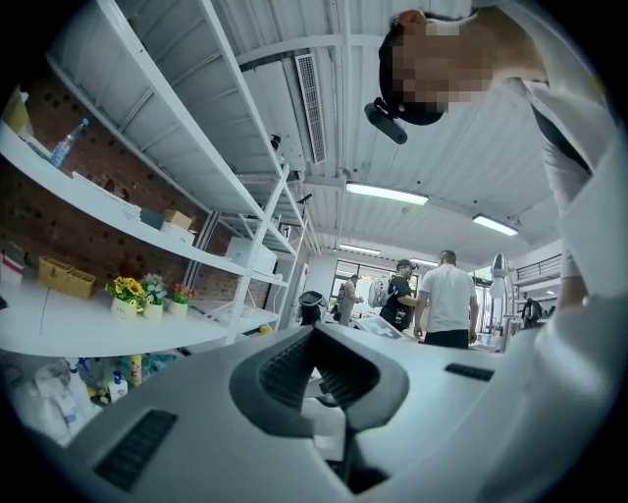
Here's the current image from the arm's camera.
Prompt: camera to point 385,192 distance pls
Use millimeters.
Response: It's roughly 1893 millimeters from the lens.

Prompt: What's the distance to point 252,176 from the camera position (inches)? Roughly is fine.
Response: 49 inches.

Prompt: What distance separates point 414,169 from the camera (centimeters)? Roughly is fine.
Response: 178 centimeters or so.

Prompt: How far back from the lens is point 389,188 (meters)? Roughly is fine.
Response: I'd say 1.85 meters.

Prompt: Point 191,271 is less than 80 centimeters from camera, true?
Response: no

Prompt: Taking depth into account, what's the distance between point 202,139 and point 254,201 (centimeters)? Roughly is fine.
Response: It's about 50 centimeters.

